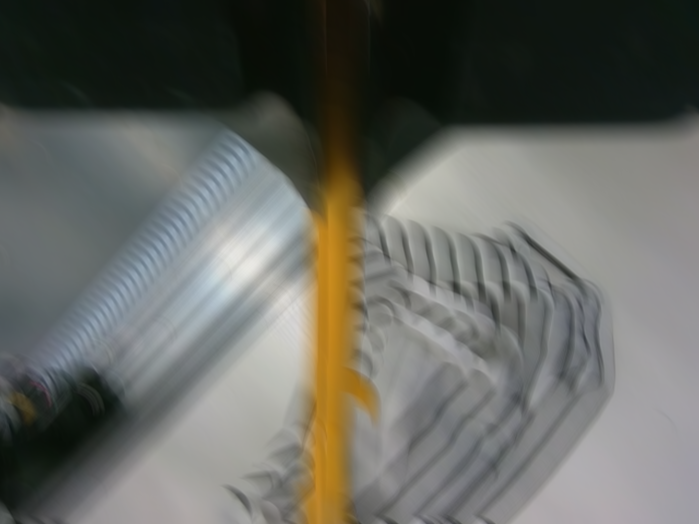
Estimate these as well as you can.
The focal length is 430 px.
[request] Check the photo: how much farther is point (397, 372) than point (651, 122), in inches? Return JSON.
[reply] {"estimate_in": 11.0}
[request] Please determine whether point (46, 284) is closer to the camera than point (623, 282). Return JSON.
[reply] {"estimate": false}
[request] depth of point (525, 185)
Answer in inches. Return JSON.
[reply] {"estimate_in": 13.8}
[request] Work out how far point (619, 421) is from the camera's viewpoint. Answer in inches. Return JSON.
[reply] {"estimate_in": 12.7}
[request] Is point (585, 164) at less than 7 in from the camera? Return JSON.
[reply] {"estimate": false}
